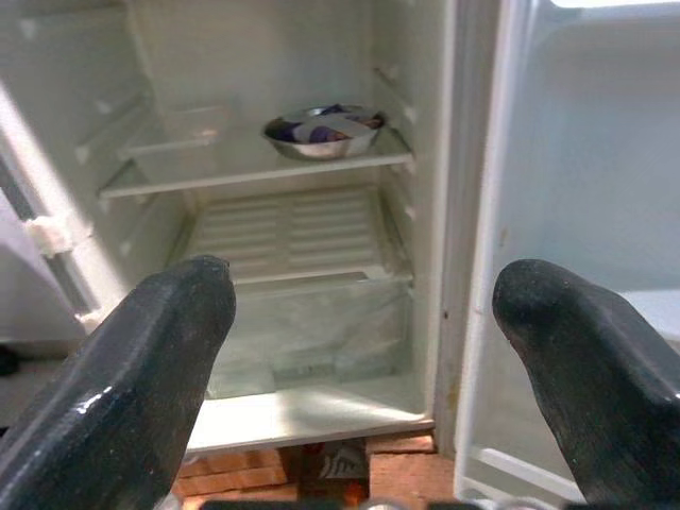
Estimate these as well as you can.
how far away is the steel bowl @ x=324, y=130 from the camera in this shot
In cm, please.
Roughly 52.2 centimetres.
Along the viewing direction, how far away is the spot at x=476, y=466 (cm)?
The camera is 48.3 centimetres from the spot at x=476, y=466.
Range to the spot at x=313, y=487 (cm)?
Its depth is about 75.9 centimetres.
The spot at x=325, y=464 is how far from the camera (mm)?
Depth: 791 millimetres.
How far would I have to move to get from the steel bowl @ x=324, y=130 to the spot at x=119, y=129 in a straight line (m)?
~0.274 metres
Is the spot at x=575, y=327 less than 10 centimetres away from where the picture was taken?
Yes
